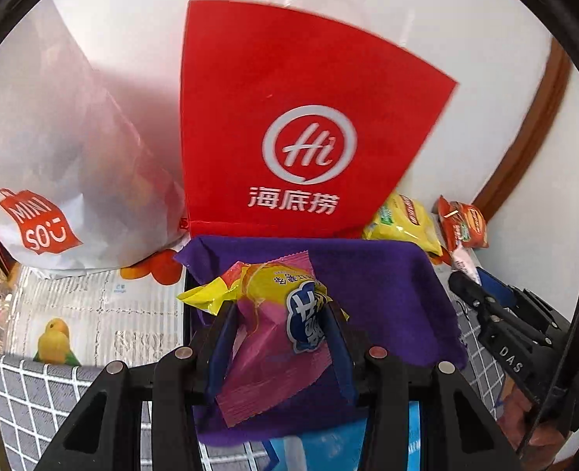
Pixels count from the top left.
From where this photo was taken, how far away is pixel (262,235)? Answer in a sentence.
The distance between the lens and pixel (262,235) is 0.279m.
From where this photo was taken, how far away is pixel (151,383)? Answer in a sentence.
The distance between the lens and pixel (151,383) is 0.059m.
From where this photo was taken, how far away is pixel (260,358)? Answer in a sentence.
The distance between the lens and pixel (260,358) is 0.093m.
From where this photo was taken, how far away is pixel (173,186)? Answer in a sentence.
The distance between the lens and pixel (173,186) is 0.265m.
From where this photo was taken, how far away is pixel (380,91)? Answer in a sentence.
The distance between the lens and pixel (380,91) is 0.159m.
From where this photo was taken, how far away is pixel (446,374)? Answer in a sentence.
The distance between the lens and pixel (446,374) is 0.057m.
